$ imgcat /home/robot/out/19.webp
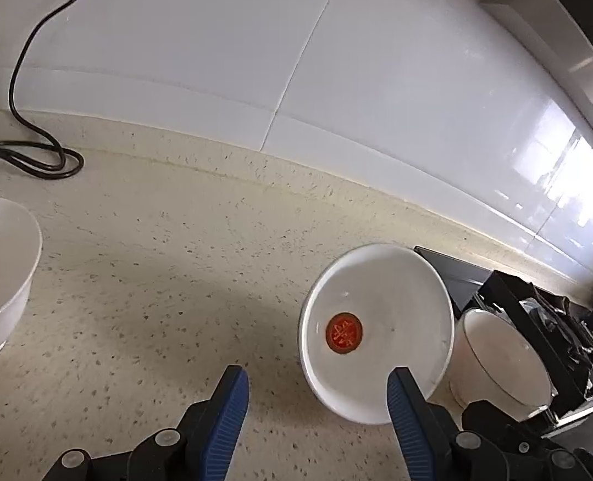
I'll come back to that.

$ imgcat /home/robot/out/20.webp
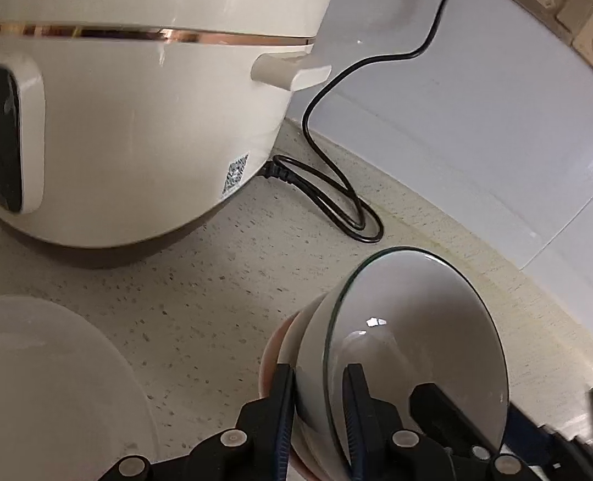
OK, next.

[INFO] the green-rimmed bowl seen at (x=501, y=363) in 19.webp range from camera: 241 mm
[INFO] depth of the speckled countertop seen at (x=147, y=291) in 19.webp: 218 mm
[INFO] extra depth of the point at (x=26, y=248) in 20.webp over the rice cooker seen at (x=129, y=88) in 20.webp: 60 mm
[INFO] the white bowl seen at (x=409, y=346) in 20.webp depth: 153 mm
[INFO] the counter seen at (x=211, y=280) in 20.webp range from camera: 233 mm
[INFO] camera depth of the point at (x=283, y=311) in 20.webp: 239 mm
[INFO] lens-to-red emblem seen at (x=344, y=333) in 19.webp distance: 225 mm
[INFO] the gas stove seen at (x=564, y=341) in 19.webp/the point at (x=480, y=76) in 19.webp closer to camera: The gas stove seen at (x=564, y=341) in 19.webp
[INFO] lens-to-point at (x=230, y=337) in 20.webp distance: 208 mm
